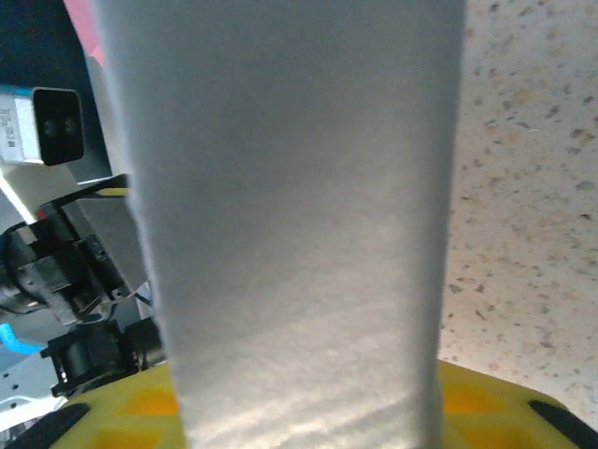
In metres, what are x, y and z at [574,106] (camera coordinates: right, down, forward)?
(0.068, -0.030, 0.090)

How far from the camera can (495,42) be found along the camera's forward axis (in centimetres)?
9.9

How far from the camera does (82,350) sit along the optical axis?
1.409ft

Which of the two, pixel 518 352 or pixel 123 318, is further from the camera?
pixel 123 318

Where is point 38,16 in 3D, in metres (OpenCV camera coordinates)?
(-0.391, -0.316, 0.541)

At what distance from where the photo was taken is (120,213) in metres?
0.190

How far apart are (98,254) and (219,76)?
0.189 meters

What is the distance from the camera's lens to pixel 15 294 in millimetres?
221

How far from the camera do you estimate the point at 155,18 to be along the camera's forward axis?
0.147ft

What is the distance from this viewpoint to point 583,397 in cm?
10.7

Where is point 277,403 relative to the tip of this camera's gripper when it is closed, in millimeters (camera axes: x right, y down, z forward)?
(-5, -6, -35)

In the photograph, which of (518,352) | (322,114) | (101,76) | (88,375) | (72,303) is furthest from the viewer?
(101,76)

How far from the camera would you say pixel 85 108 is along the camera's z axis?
619 millimetres

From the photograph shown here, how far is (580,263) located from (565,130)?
36 millimetres

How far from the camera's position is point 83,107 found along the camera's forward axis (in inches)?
24.32

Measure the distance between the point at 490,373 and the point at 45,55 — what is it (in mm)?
711

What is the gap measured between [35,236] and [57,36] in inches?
20.87

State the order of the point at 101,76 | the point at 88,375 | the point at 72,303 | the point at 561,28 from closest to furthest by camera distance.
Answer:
the point at 561,28 < the point at 72,303 < the point at 88,375 < the point at 101,76

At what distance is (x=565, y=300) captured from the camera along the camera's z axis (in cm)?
10.3

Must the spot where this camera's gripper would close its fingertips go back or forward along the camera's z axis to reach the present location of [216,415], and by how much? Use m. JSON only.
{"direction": "back", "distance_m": 0.034}

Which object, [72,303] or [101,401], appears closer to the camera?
[101,401]

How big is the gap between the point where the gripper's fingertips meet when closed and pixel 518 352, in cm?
7.5

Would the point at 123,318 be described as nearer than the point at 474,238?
No

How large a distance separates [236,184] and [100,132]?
705mm

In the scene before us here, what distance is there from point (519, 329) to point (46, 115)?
0.248 meters

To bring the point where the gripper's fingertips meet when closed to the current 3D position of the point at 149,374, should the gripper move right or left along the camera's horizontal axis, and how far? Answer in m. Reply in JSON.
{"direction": "left", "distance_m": 0.032}

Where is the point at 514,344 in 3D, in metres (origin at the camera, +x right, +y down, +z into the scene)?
(0.071, 0.038, 0.120)
